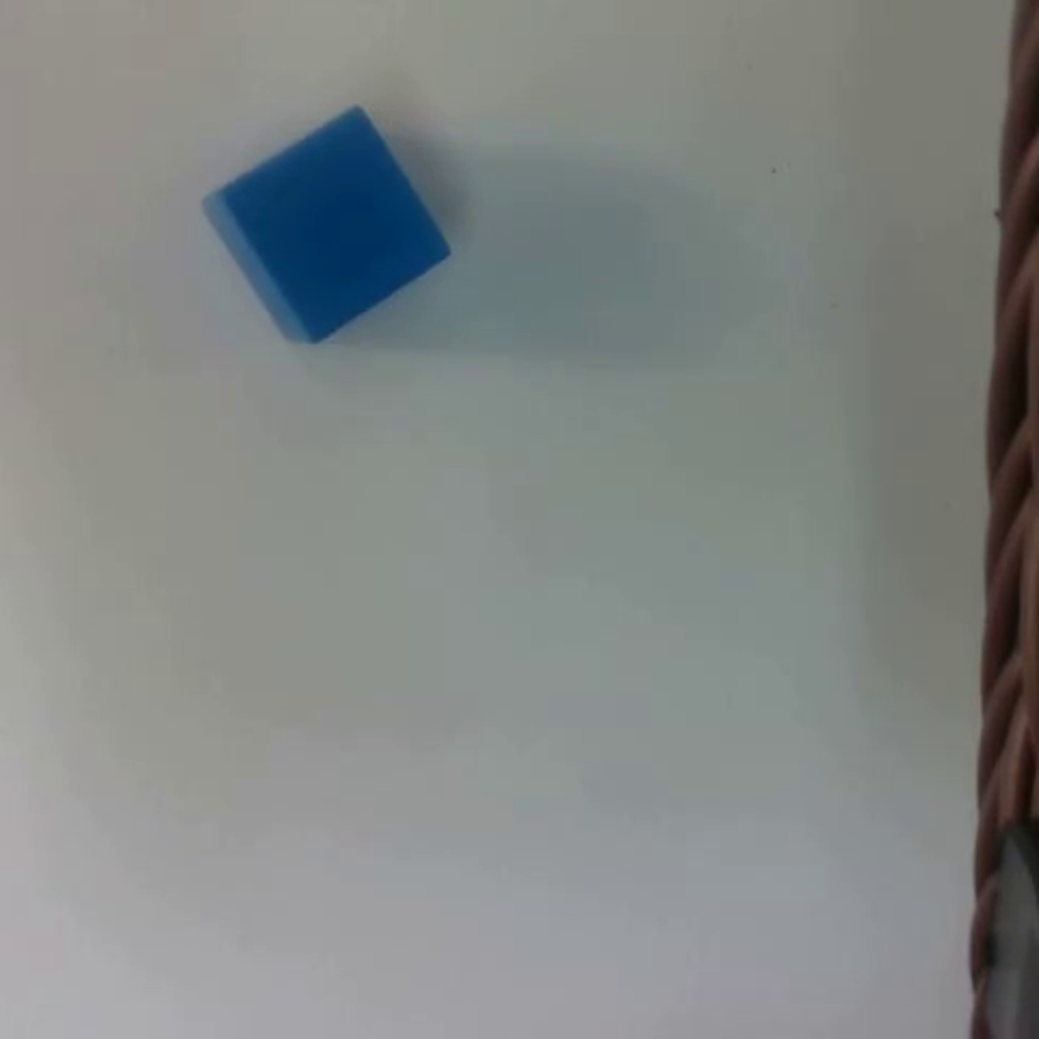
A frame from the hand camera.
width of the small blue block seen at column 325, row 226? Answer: approximately 3.4 centimetres
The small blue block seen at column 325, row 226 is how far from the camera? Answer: approximately 23.7 centimetres
